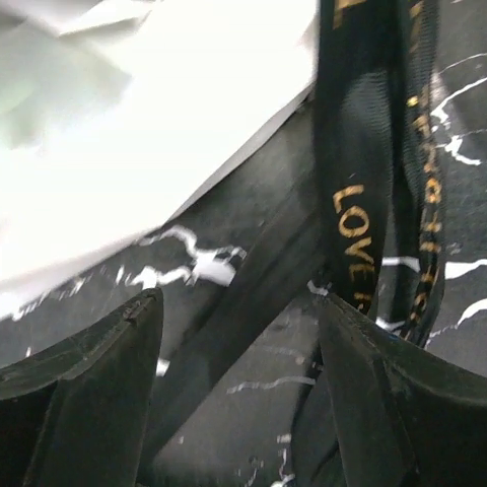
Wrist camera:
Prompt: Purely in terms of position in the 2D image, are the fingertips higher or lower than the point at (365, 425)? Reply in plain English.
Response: In the 2D image, the fingertips appear higher than the point at (365, 425).

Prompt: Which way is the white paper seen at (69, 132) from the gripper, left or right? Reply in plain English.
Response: Should be left.

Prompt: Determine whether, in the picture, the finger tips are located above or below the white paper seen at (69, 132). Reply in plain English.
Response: The finger tips appear below the white paper seen at (69, 132) in the picture.

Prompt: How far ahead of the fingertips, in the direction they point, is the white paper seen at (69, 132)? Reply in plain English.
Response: It's 0.024 metres.

